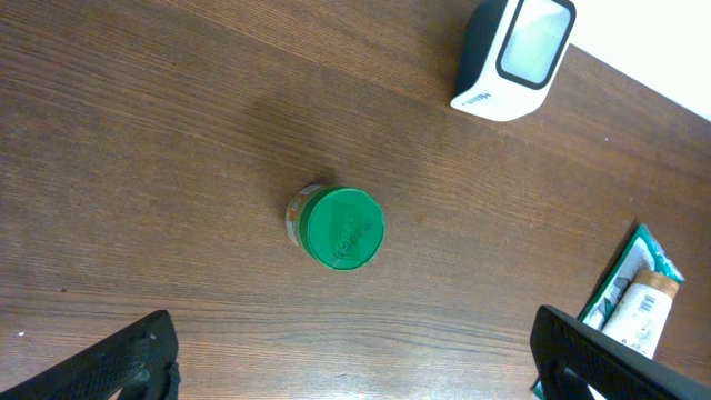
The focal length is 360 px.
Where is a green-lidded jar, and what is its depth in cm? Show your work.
Position in the image: (334, 212)
Edges: (329, 267), (340, 187)
Size in the image = √((340 − 329)² + (267 − 187)²) = 81 px
Physical size ≈ 6.2 cm
Distance from the camera = focal length × physical size ÷ size in the image = 360 × 6.2 ÷ 81 = 27.6 cm
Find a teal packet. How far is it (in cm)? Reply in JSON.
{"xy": [642, 256], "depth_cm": 54.3}
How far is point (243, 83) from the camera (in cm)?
32.2
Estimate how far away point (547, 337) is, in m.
0.088
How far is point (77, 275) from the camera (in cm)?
28.4
